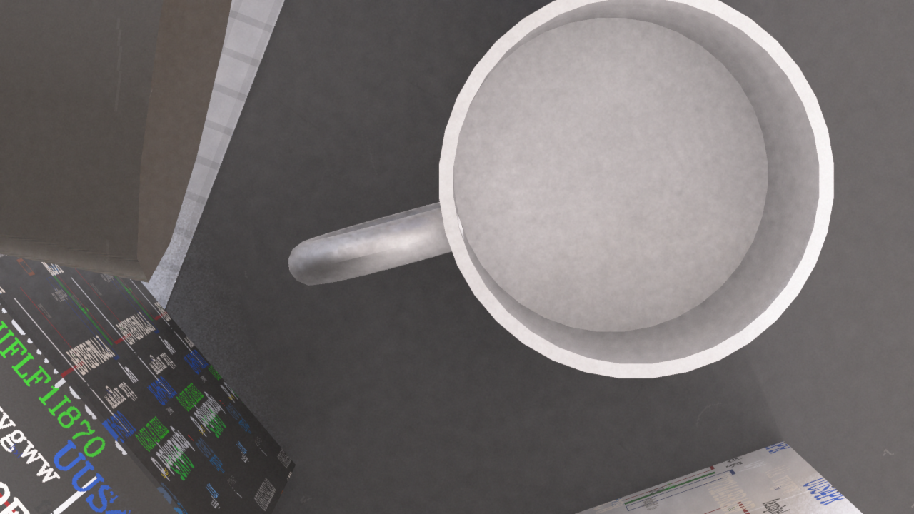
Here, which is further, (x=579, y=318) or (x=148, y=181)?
(x=579, y=318)

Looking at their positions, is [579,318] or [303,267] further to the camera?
[579,318]

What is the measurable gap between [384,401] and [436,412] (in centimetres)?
1.3

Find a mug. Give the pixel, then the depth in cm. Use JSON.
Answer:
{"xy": [620, 187], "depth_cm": 65.2}

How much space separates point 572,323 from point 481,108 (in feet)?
0.187

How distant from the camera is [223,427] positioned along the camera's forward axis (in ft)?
1.971

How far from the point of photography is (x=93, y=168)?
304 millimetres

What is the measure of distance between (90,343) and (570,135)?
16.3cm

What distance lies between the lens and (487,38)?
654mm

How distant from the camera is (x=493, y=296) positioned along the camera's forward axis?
56.0cm

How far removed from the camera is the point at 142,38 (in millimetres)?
295

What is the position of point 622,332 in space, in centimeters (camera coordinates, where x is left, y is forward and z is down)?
(-4.0, 65.1, 1.8)

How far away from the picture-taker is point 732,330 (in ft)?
1.871

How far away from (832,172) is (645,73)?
101mm

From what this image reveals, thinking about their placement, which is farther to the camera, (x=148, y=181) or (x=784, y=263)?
(x=784, y=263)

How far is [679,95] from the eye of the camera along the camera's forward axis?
0.651 m

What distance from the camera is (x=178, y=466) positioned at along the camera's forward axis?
1.694ft

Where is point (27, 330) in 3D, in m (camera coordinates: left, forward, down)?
(0.078, 0.486, 0.013)
